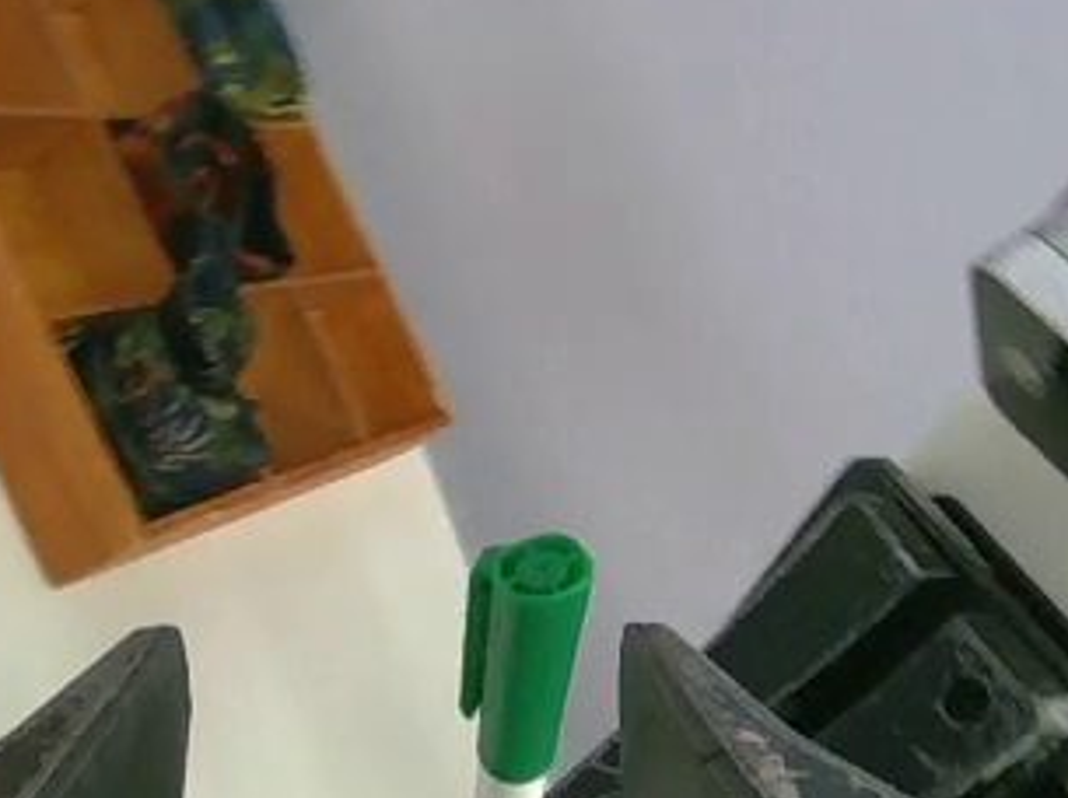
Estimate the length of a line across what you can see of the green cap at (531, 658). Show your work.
Actual size ≈ 1.4 cm
Edge pixels: (463, 652), (571, 663)
Size in the image = √((571 − 463)² + (663 − 652)²) = 109 px
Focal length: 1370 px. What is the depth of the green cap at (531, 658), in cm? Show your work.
Depth = focal length × actual size ÷ size in the image = 1370 × 1.4 ÷ 109 = 17.6 cm
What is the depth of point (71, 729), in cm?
11.0
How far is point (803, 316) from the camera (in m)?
0.73
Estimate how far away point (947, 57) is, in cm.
69.0
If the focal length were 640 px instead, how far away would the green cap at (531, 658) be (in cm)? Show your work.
Depth = focal length × actual size ÷ size in the image = 640 × 1.4 ÷ 109 = 8.2 cm
